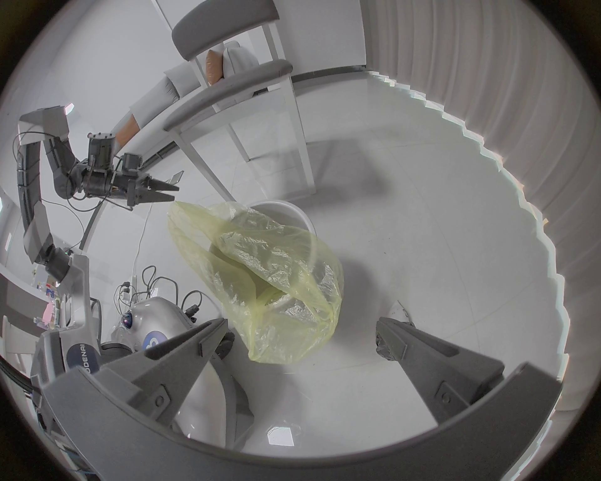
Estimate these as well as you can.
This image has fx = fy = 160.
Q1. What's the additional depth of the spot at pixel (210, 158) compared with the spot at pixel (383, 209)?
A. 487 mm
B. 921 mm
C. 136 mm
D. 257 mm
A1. A. 487 mm

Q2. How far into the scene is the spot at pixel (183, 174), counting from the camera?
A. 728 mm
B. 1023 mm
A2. B. 1023 mm

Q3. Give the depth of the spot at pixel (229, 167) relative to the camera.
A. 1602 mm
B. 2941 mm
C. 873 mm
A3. C. 873 mm

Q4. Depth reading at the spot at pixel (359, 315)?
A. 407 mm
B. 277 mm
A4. A. 407 mm

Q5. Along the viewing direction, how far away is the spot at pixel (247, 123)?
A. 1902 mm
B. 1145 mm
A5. B. 1145 mm

